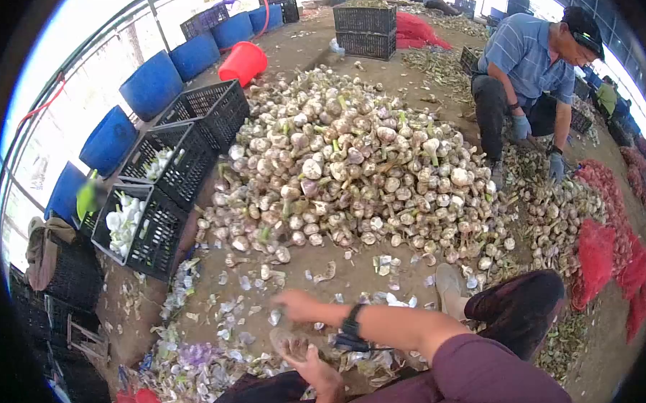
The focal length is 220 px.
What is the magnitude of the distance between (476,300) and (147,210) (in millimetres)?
1044

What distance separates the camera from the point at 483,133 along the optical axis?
2.541ft

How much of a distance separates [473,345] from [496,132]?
0.888 m

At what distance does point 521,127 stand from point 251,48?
1.596 meters

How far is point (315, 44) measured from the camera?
148.2 cm

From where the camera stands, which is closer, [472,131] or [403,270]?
[403,270]

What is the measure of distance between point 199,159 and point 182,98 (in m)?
0.467

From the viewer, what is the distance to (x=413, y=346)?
10.40 inches

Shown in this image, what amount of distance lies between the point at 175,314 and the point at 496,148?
5.132 feet

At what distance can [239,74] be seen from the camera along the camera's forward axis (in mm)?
1187

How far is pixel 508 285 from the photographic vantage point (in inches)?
13.49

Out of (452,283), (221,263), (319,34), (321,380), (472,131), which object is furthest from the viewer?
(319,34)

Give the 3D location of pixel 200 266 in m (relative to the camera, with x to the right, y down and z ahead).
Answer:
(-0.520, 0.271, 0.799)

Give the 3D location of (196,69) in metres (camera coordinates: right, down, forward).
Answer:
(-1.213, -1.239, 1.551)

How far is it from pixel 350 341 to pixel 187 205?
2.537ft

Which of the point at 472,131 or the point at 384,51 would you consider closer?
the point at 472,131

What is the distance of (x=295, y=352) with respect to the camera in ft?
1.181

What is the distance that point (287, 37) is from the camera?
5.793 feet

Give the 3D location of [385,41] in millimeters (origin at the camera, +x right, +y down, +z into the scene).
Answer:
(448, -1211, 1300)

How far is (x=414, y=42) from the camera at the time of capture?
1.623 metres

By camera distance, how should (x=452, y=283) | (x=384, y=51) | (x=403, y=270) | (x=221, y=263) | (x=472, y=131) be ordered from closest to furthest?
1. (x=452, y=283)
2. (x=403, y=270)
3. (x=221, y=263)
4. (x=472, y=131)
5. (x=384, y=51)

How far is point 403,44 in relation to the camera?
5.167 feet
